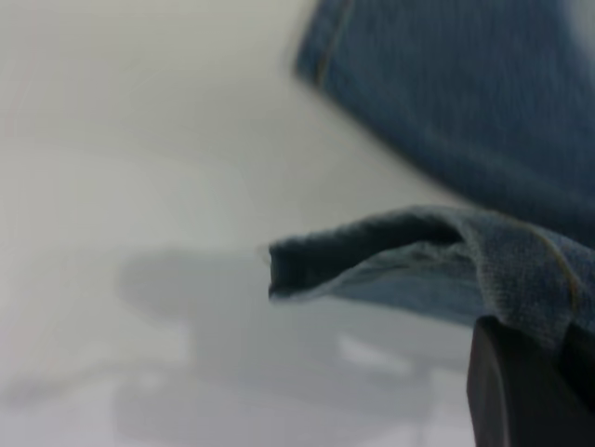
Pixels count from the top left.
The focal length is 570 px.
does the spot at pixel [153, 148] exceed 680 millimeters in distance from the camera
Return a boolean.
False
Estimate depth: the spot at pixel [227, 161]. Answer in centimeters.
30 centimeters.
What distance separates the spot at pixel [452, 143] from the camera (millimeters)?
295 millimeters.
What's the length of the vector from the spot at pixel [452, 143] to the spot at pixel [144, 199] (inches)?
6 inches.
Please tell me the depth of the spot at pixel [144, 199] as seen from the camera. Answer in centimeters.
29 centimeters.
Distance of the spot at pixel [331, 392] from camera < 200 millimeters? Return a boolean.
False
